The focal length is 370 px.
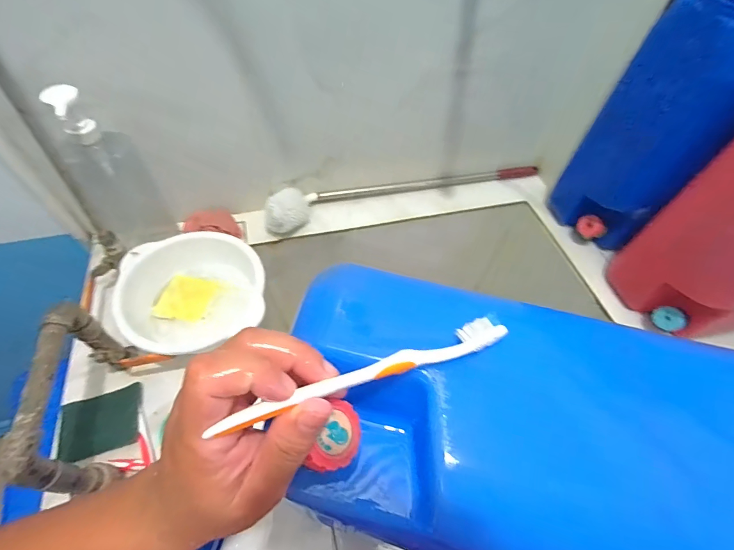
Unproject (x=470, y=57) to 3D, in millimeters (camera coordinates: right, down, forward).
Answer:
(166, -348, 590)

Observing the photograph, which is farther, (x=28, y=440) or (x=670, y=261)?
(x=670, y=261)

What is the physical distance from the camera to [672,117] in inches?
19.98

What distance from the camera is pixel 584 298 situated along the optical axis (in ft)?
2.31

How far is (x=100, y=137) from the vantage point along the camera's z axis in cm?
49.7

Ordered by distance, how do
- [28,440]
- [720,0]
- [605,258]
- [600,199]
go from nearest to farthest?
[28,440] → [720,0] → [600,199] → [605,258]

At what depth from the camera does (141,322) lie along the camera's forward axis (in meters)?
0.57

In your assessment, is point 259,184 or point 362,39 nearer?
point 362,39

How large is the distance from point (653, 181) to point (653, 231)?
7.6 centimetres

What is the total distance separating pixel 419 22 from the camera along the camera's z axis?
54.7cm

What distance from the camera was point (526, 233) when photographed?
32.11 inches

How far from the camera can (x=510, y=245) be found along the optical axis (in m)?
0.87

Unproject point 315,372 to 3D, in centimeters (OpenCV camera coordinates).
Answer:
(-2.7, 5.1, 19.1)

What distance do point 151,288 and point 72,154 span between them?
211 millimetres

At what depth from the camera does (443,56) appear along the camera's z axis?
22.91 inches

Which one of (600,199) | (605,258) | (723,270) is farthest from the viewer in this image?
(605,258)

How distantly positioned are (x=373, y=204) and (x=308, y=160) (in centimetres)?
15.9

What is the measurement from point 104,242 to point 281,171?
0.30 m

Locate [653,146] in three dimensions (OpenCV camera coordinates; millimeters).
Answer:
(421, -189, 543)

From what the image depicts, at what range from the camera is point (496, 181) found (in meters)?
0.83

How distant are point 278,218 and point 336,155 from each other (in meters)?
0.16

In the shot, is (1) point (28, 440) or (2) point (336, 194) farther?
(2) point (336, 194)

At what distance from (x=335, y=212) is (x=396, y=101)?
23.8 centimetres
